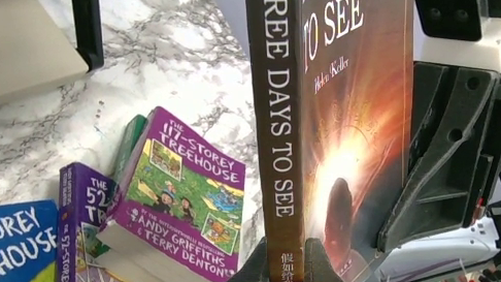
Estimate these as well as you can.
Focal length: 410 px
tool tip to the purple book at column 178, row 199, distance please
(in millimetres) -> approx 276 mm
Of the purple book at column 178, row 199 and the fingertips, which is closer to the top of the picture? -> the purple book at column 178, row 199
